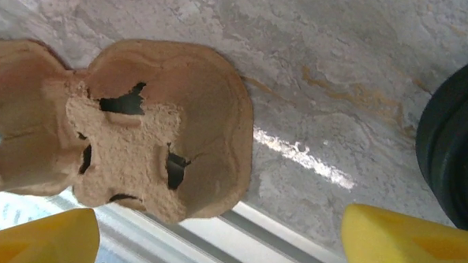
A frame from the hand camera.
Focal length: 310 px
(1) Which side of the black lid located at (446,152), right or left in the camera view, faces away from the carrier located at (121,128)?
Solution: Right
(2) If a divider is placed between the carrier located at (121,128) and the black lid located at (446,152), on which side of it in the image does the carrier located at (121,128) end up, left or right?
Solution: Left
